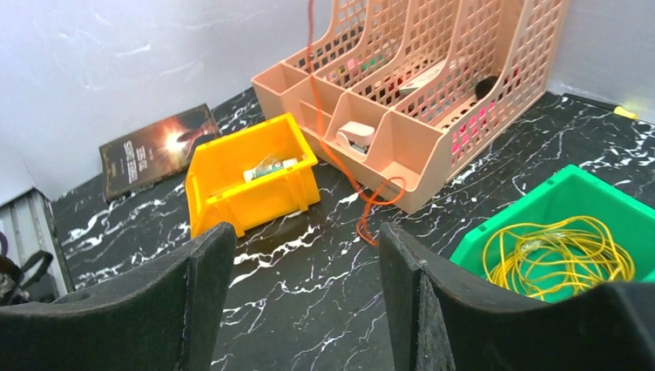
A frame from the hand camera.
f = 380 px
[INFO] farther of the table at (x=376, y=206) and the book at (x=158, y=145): book
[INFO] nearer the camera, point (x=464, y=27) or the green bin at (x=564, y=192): green bin at (x=564, y=192)
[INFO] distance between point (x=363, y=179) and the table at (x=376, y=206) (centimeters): 4
